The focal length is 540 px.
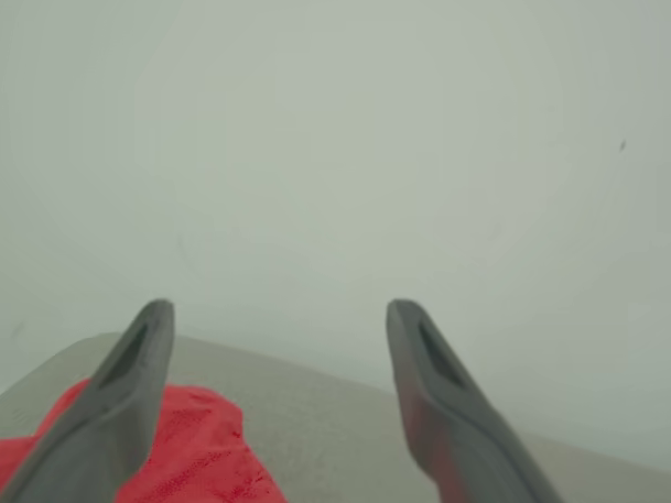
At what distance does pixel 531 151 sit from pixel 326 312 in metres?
0.252

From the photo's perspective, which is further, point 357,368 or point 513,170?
point 357,368

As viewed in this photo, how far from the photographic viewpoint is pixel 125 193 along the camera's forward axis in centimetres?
55.7

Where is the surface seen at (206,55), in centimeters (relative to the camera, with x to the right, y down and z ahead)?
(-12.5, -18.8, 51.7)

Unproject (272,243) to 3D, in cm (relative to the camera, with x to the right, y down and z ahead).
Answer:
(-6.7, -0.8, 56.2)

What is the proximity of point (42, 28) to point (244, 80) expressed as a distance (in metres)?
0.212

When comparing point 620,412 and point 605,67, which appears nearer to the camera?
point 605,67

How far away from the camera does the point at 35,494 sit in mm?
61

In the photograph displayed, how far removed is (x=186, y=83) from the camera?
525 mm

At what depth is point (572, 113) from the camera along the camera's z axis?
514 millimetres

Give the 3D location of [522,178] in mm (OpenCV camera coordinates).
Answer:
(174, -67, 531)

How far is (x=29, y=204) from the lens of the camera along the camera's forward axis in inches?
22.27

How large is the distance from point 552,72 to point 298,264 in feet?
0.962

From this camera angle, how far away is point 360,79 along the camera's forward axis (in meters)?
0.516

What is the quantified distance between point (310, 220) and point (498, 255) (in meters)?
0.190

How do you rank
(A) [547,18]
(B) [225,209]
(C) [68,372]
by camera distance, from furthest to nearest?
(B) [225,209] → (A) [547,18] → (C) [68,372]

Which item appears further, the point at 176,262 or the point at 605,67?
the point at 176,262

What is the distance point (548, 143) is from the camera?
0.522m

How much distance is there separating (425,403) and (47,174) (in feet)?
1.919

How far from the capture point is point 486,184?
0.534 meters

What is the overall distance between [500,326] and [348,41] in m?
0.320

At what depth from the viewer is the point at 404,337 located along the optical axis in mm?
96

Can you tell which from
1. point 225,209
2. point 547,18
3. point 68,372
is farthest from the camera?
point 225,209
